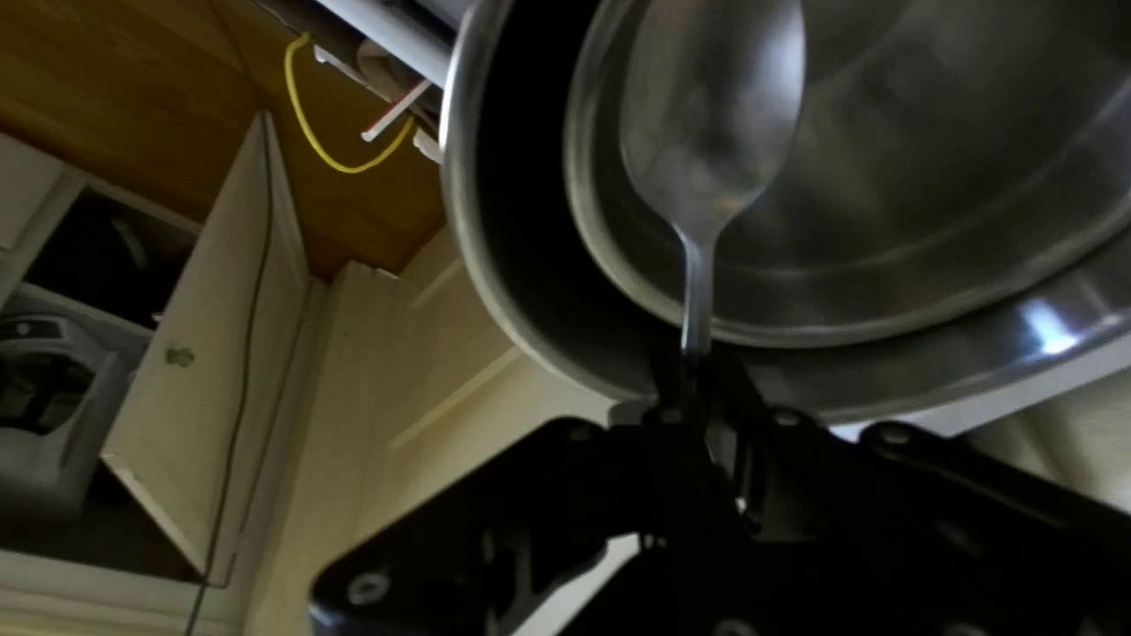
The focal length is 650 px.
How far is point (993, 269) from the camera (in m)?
0.216
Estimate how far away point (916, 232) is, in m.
0.226
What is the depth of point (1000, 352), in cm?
21.4
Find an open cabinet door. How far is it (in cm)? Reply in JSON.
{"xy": [208, 354], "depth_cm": 92.3}
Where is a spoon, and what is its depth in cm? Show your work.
Location: (711, 116)
Opposite edges: (626, 170), (770, 183)
Span in the image = √((770 − 626)² + (183 − 170)²) = 145 px
Real span ≈ 3.6 cm
Distance = focal length × real span ÷ span in the image = 650 × 3.6 ÷ 145 = 16.1 cm
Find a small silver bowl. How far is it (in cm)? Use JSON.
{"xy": [891, 238], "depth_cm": 22.7}
